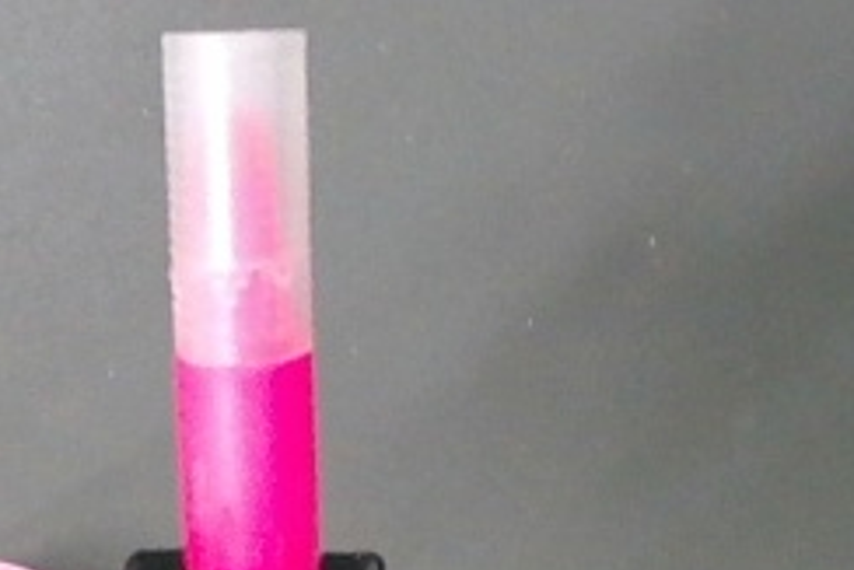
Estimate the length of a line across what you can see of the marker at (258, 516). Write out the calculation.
Real size ≈ 1.4 cm
Edges: (184, 519), (321, 515)
Apparent size = √((321 − 184)² + (519 − 515)²) = 137 px
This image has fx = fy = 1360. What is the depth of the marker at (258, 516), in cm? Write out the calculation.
Distance = focal length × real size / apparent size = 1360 × 1.4 / 137 = 13.9 cm
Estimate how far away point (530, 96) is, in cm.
45.8
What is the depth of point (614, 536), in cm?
47.5
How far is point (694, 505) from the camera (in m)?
0.474
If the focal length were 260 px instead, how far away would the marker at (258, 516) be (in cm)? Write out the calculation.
Distance = focal length × real size / apparent size = 260 × 1.4 / 137 = 2.7 cm
